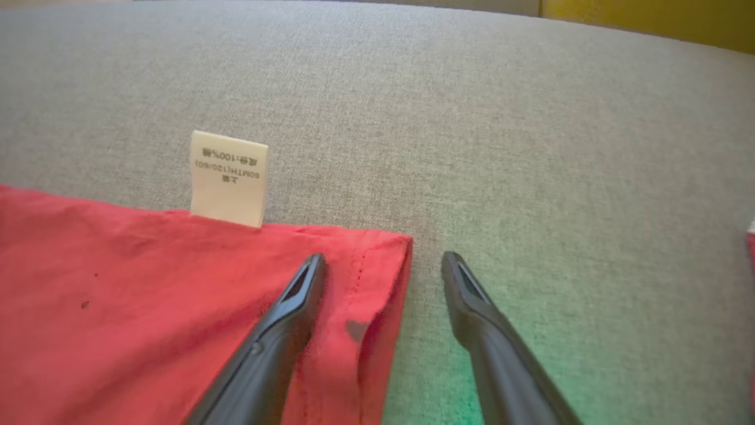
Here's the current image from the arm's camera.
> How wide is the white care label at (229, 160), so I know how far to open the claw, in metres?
About 0.030 metres, judging by the image.
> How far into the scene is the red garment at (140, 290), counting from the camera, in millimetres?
The depth is 109 millimetres.
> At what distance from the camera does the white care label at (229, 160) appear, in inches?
Somewhere near 4.2 inches.
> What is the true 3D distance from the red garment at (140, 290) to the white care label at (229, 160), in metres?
Around 0.060 metres.
